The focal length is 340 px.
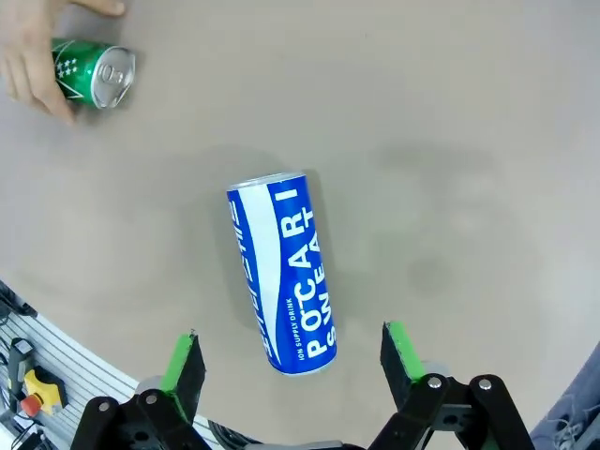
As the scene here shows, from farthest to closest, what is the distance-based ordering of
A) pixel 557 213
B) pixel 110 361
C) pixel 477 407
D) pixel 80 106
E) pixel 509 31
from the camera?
pixel 110 361 → pixel 80 106 → pixel 557 213 → pixel 509 31 → pixel 477 407

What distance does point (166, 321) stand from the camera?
281 millimetres

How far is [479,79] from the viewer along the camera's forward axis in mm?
203

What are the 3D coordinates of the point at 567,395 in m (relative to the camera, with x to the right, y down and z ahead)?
(1.316, 0.801, 1.141)

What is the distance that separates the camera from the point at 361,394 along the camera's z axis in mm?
270

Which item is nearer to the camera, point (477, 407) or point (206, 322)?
point (477, 407)

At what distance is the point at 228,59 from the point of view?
8.86 inches

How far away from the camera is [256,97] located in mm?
229

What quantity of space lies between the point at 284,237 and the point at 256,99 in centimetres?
10.6

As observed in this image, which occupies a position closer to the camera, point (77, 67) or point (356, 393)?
point (77, 67)

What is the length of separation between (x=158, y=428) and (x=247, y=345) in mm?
202

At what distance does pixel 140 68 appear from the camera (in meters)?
0.235

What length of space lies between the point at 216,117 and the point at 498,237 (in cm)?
23.0

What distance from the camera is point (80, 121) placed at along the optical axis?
0.252 meters

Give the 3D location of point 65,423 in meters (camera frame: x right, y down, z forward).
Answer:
(-0.550, 0.446, 0.559)

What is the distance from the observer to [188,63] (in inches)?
9.02

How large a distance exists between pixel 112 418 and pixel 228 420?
0.845 ft

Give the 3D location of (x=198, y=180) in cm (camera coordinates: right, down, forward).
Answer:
(-7.8, -4.0, 24.8)

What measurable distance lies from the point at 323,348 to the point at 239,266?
9.1 centimetres

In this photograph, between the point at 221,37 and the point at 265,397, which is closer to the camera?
the point at 221,37

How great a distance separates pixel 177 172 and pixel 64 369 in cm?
55.1

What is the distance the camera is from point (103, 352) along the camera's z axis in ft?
1.001

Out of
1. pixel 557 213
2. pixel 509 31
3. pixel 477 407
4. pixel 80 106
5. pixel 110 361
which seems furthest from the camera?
pixel 110 361
